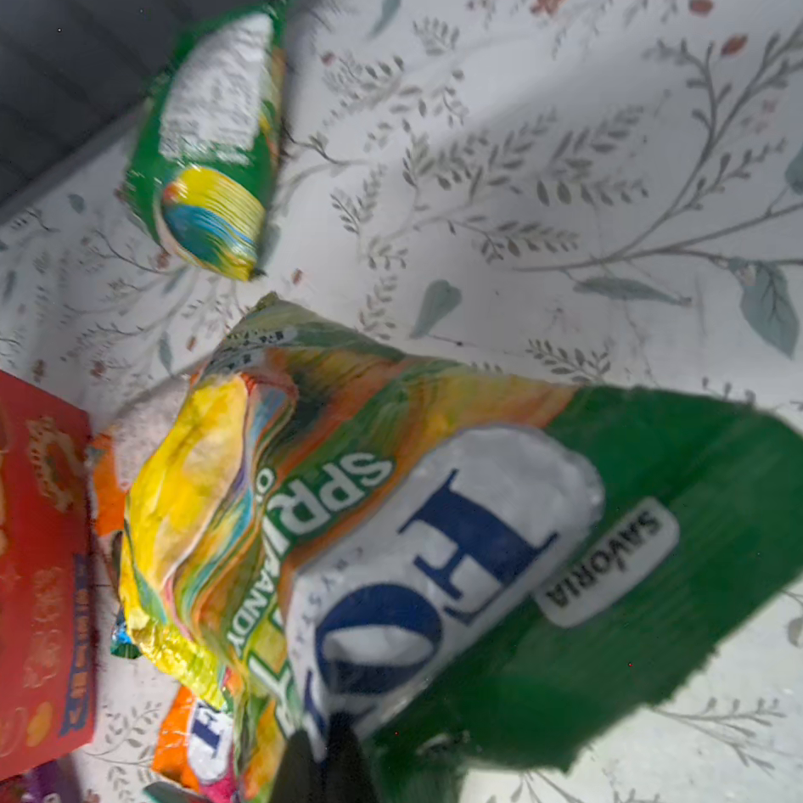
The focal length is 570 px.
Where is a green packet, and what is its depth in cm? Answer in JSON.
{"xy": [204, 160], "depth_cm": 32.0}
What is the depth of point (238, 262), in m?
0.332
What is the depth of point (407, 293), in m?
0.291
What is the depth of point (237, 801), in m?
0.269
